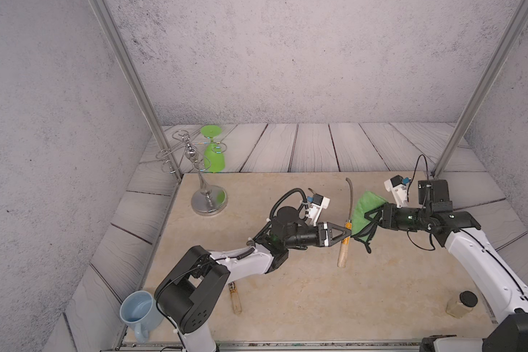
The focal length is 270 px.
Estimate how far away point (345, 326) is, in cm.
82.9
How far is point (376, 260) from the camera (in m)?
0.964
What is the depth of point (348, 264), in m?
0.954
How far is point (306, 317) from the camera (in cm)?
84.1
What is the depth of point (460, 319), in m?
0.827
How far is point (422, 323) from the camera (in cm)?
83.0
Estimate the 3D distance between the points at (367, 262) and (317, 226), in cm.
34.8
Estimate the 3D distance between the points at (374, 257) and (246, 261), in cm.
55.5
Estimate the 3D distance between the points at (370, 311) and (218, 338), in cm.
46.6
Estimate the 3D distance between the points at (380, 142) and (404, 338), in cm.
73.3
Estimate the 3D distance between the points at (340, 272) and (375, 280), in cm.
11.6
